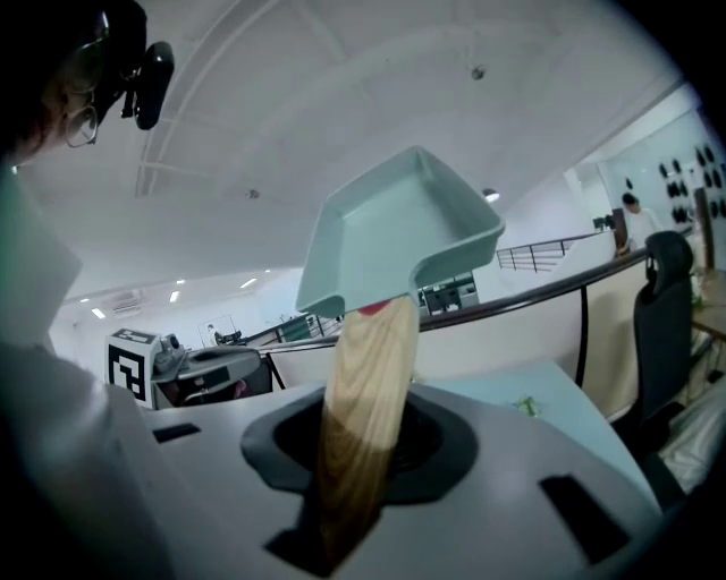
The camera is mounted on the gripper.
true distance the spot at <218, 378> to the spot at <488, 196> - 4.42 meters
extra camera distance the spot at <458, 152> compared to the spot at <378, 135> - 0.64 meters
the spot at <458, 152> to the spot at <331, 168> dist - 2.81 meters
more distant: the spot at <488, 196> or the spot at <505, 348> - the spot at <488, 196>
the spot at <370, 139> camera depth - 2.30 meters
